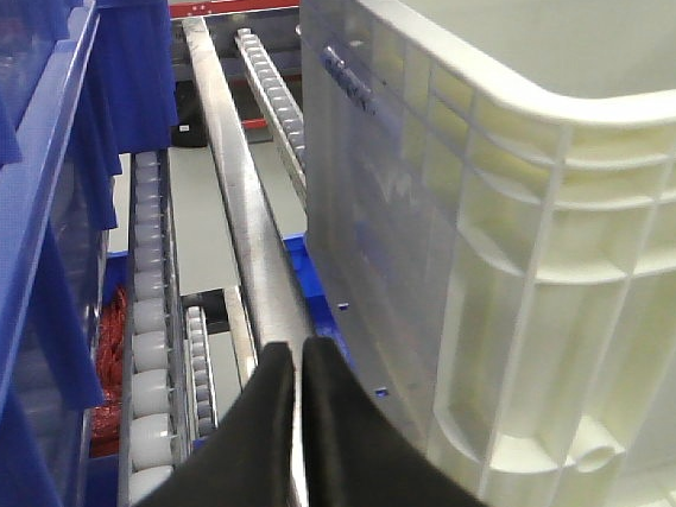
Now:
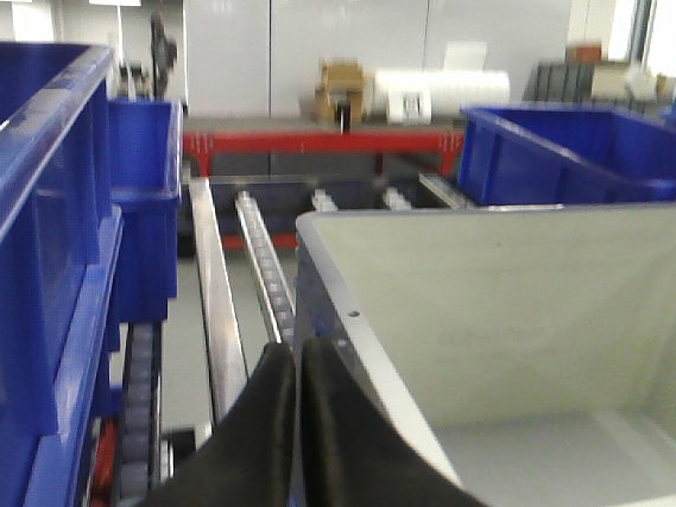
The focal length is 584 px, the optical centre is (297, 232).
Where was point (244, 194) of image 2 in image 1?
[244, 31]
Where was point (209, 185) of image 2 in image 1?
[205, 21]
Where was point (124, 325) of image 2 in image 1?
[125, 156]
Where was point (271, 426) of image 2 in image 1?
on the gripper
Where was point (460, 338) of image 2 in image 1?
hidden
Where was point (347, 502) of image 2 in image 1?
on the gripper
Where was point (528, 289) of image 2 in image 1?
[573, 28]
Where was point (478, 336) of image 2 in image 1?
hidden
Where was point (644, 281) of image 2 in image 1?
out of view
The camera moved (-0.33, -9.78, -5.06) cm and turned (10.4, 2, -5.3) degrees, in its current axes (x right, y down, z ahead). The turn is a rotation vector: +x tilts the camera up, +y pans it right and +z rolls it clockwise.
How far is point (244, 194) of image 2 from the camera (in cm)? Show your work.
In image 1: (244, 31)
Lens distortion: small
Without the rotation = (244, 31) rotated by (-10.4, -2, 5.3) degrees = (239, 138)
Shift in y = 138 - 194 = -56 px
Pixels from centre = 138 - 232 = -94 px
Depth = (focal length * move down - pixels from centre * move ahead) / shift = (584 * (-9.78) - (-94) * (-5.06)) / (-56) = (-5711.52 - 475.64) / (-56) = -6187.16 / (-56) = 110.5 cm
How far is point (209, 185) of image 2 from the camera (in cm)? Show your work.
In image 1: (205, 21)
Lens distortion: small
Without the rotation = (205, 21) rotated by (-10.4, -2, 5.3) degrees = (203, 126)
Shift in y = 126 - 185 = -59 px
Pixels from centre = 126 - 232 = -106 px
Depth = (focal length * move down - pixels from centre * move ahead) / shift = (584 * (-9.78) - (-106) * (-5.06)) / (-59) = (-5711.52 - 536.36) / (-59) = -6247.88 / (-59) = 105.9 cm
